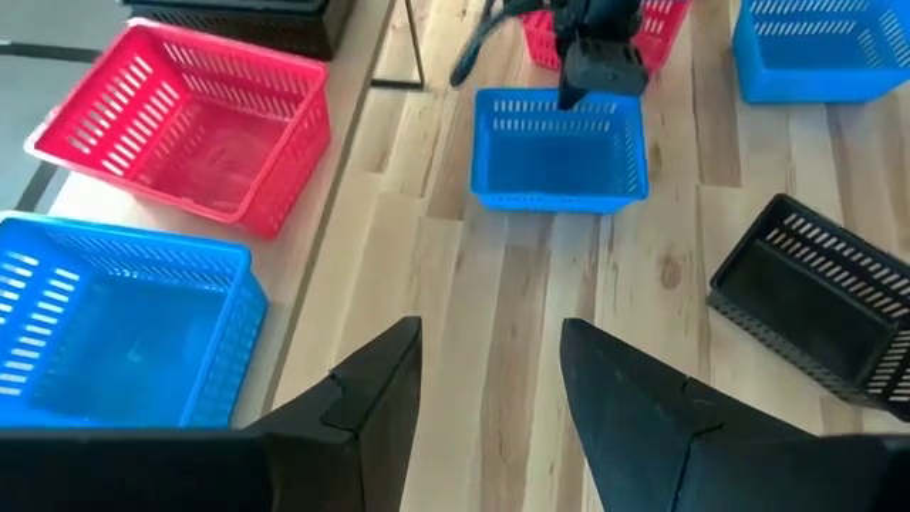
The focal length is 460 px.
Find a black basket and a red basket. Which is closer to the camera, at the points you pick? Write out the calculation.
Black basket: pixel (811, 289), depth ≈ 40.6 cm
Red basket: pixel (191, 121), depth ≈ 34.1 cm
Compare the depths: 34.1 < 40.6
Answer: red basket
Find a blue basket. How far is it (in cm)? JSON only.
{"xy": [134, 305], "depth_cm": 29.0}
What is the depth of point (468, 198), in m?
0.47
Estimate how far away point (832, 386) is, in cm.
36.6
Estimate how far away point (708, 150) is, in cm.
47.3
